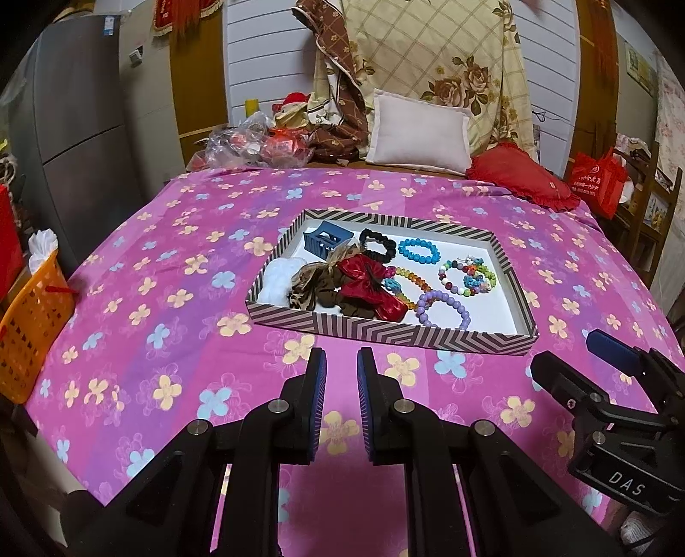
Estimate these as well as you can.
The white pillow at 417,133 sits 845 mm from the camera.
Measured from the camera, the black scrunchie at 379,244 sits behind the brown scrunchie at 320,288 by 111 mm.
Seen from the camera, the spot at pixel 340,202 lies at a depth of 545 mm.
